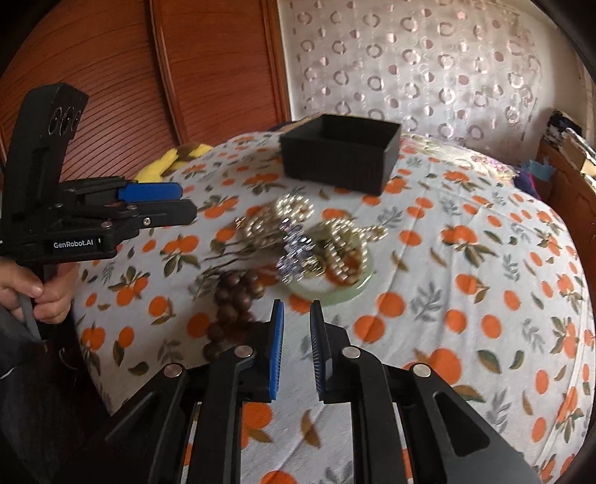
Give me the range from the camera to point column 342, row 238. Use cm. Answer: I'd say 18.2 cm.
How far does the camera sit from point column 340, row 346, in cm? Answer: It's 8.5 cm away.
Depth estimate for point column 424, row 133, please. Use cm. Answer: Its depth is about 162.7 cm.
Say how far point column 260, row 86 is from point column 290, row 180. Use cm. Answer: Around 114.6 cm, point to point.
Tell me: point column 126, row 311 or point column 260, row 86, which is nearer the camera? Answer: Point column 126, row 311 is nearer the lens.
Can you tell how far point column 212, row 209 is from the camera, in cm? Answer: Its depth is about 25.9 cm.
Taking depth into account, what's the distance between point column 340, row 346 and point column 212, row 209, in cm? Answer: Estimated: 22.8 cm.
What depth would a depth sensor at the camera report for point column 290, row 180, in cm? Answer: It's about 28.4 cm away.
